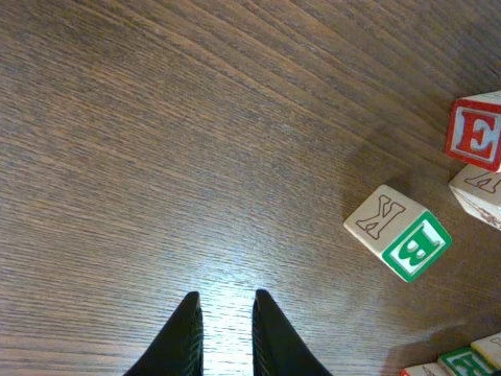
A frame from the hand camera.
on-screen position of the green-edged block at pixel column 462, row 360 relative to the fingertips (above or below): Below
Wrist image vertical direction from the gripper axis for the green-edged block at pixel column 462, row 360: Down
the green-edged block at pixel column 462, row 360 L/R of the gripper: Right
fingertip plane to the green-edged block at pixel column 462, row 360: 10 centimeters
